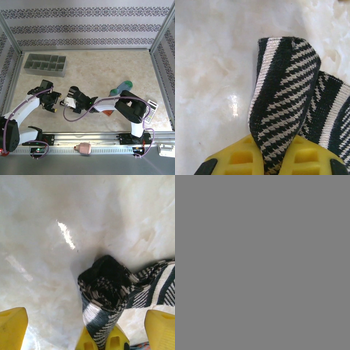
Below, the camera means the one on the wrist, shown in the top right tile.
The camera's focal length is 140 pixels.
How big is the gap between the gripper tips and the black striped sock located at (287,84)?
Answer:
about 43 millimetres
